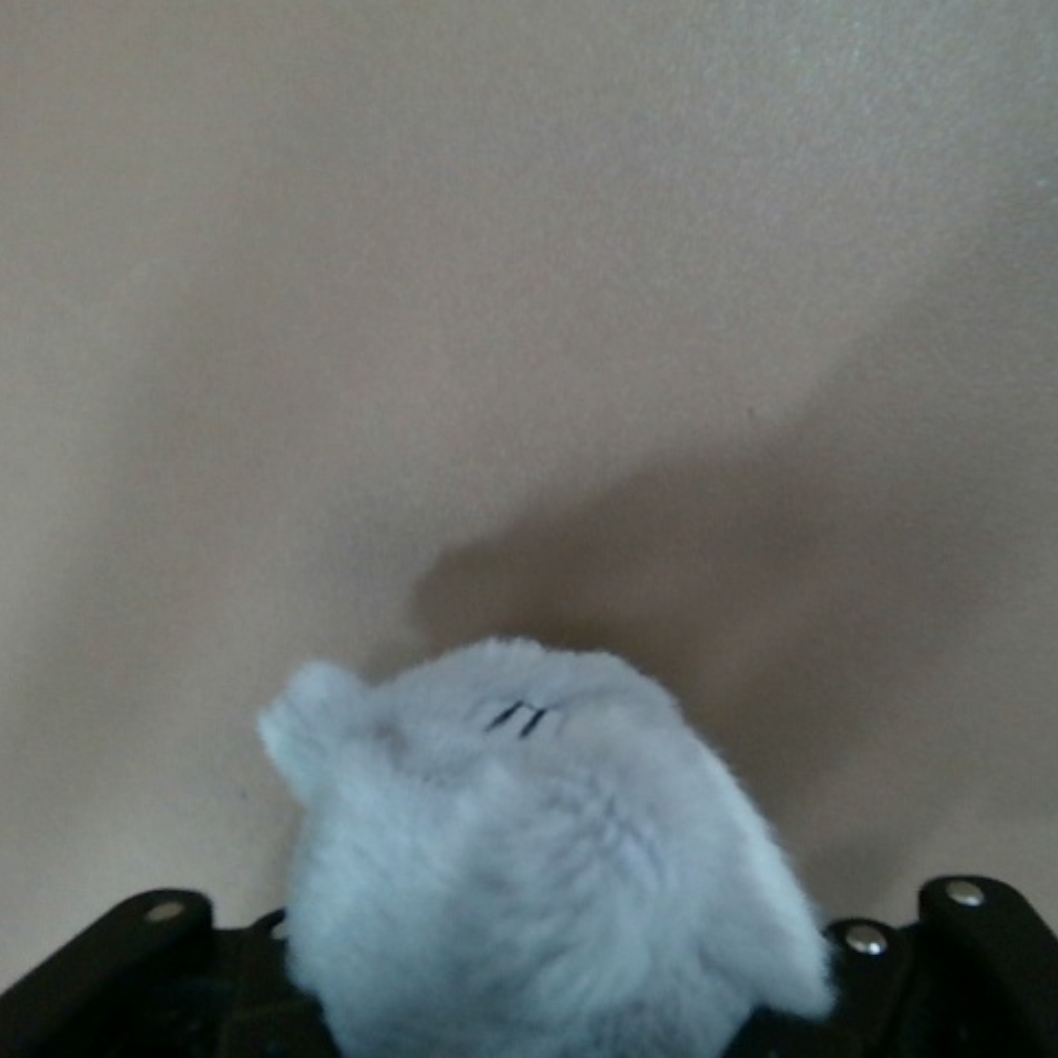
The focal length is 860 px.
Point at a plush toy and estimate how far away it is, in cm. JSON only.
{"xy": [536, 871], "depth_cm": 9.5}
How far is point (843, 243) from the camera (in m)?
0.133
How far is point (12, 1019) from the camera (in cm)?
8.5
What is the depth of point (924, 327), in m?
0.134
